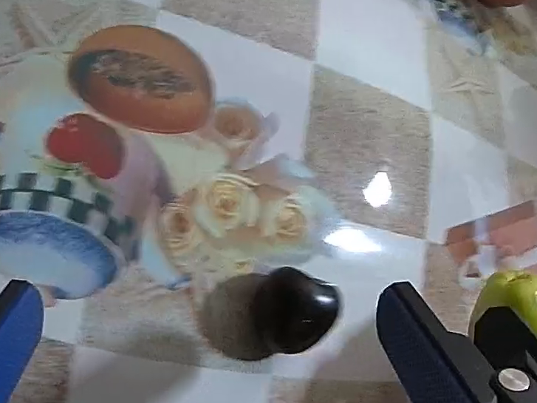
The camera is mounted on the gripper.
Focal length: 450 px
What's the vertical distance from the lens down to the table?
145 mm.
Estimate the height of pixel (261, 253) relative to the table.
0 mm.
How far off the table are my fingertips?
17 mm.
